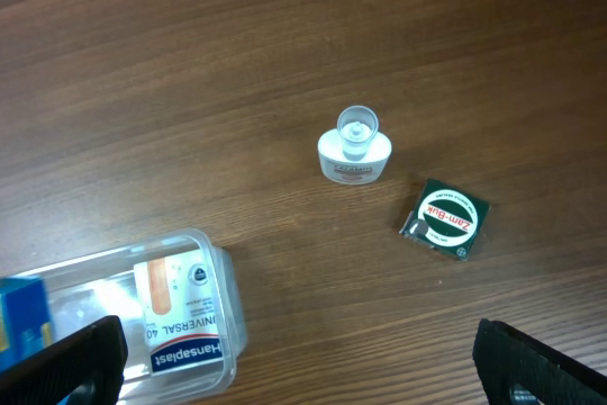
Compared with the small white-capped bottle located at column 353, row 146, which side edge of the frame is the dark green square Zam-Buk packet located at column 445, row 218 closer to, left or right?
right

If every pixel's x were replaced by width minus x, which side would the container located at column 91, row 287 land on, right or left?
right

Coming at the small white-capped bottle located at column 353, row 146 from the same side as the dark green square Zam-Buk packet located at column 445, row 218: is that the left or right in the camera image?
right

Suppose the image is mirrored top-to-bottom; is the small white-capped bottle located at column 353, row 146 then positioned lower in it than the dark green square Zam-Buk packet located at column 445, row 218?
yes

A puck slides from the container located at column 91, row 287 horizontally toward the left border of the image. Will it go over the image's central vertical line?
no

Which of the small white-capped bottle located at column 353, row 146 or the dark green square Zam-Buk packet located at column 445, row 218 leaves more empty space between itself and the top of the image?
the dark green square Zam-Buk packet

